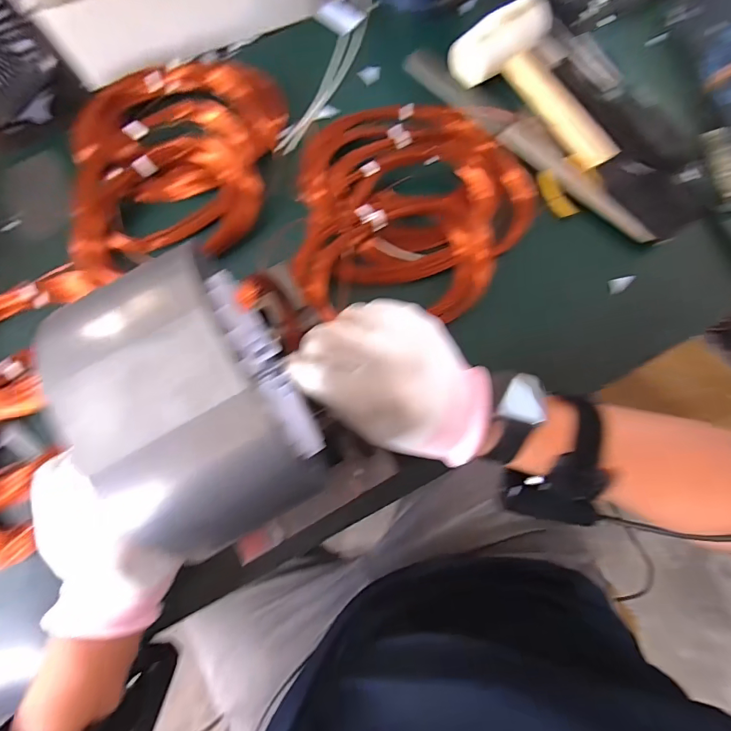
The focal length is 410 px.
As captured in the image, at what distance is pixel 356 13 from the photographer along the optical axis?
428mm

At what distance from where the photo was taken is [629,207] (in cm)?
37.3

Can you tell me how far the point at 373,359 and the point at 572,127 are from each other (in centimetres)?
30.8

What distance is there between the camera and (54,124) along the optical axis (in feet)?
1.394

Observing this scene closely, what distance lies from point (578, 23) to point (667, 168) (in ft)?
0.594

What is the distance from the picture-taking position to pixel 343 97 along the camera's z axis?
0.413 m

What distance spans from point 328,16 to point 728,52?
0.381 metres

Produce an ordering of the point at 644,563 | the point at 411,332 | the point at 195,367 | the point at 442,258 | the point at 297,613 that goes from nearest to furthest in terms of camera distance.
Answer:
the point at 195,367 → the point at 411,332 → the point at 442,258 → the point at 297,613 → the point at 644,563

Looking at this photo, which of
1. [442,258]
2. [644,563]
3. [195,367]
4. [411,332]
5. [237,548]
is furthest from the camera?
[644,563]

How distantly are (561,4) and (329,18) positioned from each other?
0.769 ft

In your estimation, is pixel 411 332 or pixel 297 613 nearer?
pixel 411 332

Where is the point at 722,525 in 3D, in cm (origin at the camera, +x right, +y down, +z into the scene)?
(24.1, 10.8, 28.0)

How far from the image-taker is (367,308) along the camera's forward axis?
27.1 centimetres

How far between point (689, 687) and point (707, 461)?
1.151 m

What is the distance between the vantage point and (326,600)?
0.484 m

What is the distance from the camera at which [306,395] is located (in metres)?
0.267

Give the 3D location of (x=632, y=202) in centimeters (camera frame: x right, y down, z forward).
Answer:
(23.9, -14.6, 37.1)

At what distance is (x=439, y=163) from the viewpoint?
15.10 inches

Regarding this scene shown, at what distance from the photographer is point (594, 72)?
39.8 cm

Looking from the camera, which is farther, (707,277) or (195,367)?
(707,277)

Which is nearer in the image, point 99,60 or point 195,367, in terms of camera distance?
point 195,367

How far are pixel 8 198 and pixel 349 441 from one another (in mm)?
414

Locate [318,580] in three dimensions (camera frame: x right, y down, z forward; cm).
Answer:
(-5.6, 25.6, 49.5)
